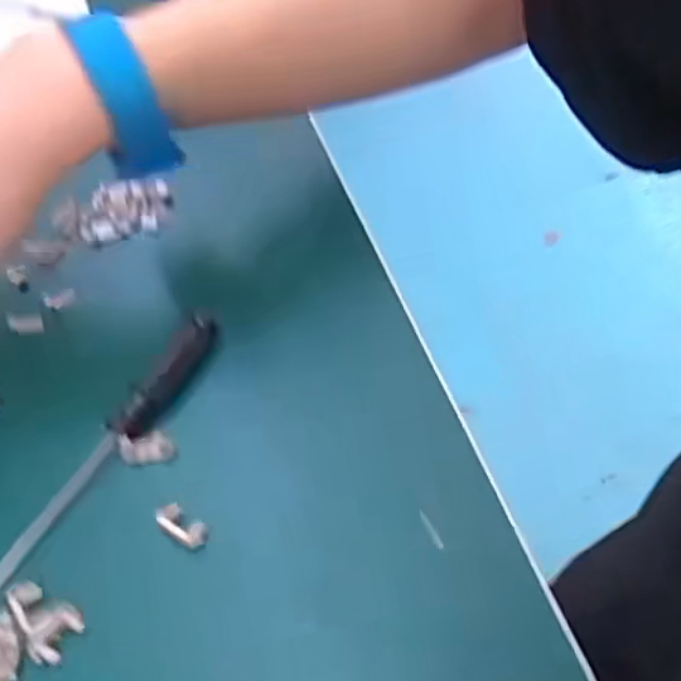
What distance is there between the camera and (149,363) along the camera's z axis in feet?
1.271

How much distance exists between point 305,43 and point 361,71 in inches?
1.09

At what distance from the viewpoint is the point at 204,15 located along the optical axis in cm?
32.7

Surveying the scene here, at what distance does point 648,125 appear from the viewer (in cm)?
35.6

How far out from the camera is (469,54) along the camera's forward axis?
14.88 inches

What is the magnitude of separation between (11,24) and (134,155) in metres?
0.172

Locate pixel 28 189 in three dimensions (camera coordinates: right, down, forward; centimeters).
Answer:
(-10.5, -4.9, 30.0)

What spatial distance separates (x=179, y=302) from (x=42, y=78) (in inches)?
4.89

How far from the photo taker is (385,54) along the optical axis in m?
0.363

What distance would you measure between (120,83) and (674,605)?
1.032ft

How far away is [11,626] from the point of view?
0.869 ft

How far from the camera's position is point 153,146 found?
1.073ft

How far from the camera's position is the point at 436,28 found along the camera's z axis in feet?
1.194

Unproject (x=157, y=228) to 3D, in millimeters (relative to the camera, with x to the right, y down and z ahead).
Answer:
(-81, -48, 385)

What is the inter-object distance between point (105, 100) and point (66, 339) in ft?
0.386

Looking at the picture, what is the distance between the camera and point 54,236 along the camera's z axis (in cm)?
37.3

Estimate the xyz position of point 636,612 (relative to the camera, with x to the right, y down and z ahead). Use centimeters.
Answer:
(13.9, 12.7, 33.1)

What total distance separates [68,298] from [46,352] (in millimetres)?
32
